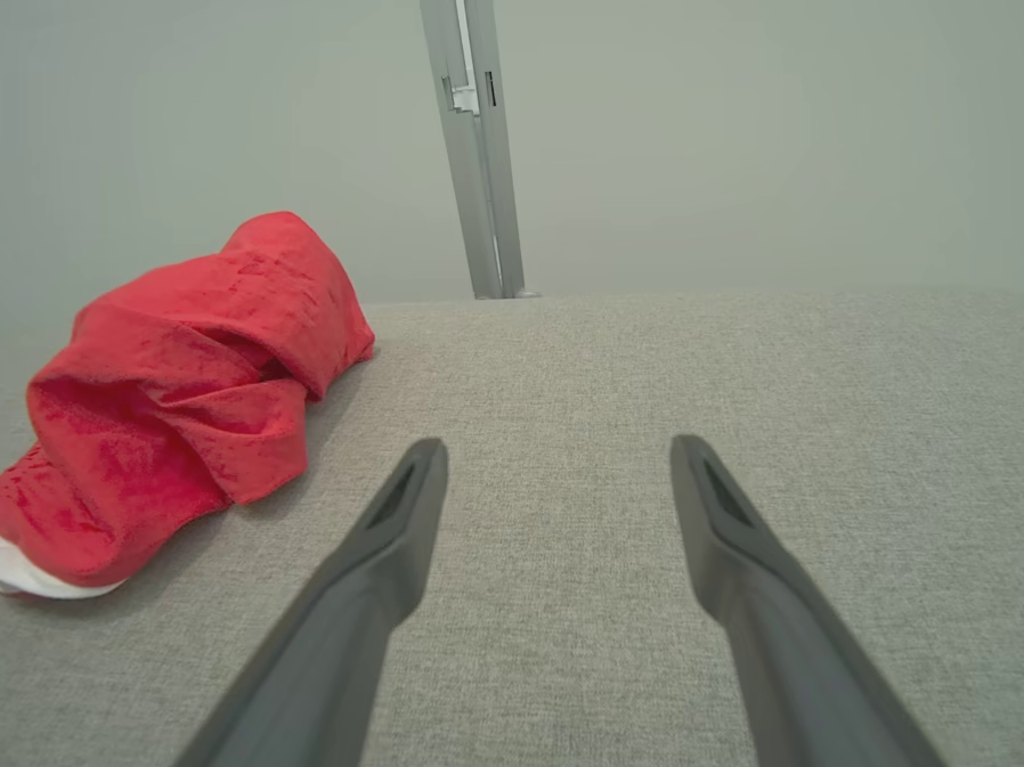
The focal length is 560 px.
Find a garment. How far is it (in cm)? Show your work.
Pixel: (216, 343)
Opposite edges: (87, 306), (213, 511)
Apparent size = √((213 - 87)² + (511 - 306)²) = 241 px
Physical size ≈ 10.0 cm
Depth = focal length × physical size / apparent size = 560 × 10.0 / 241 = 23.2 cm
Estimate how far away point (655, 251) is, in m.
0.648
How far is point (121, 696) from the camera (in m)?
0.185
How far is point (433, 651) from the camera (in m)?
0.191
